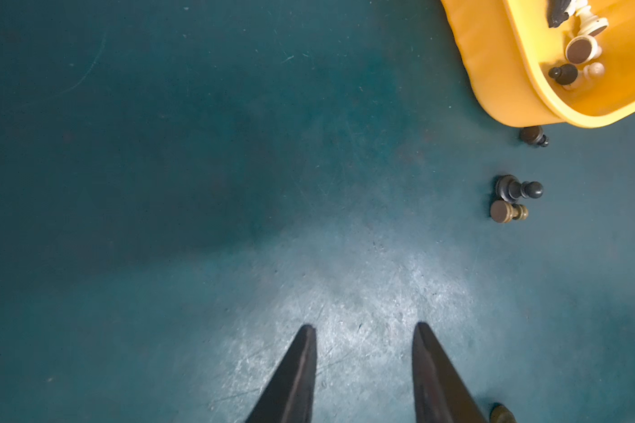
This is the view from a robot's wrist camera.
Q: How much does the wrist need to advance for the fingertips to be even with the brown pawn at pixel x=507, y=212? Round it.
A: 12 cm forward.
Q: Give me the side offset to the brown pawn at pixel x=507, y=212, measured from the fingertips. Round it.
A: For the brown pawn at pixel x=507, y=212: 10 cm right.
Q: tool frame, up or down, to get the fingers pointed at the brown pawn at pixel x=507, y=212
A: In the gripper frame, pointing straight at the brown pawn at pixel x=507, y=212 requires the gripper to move down.
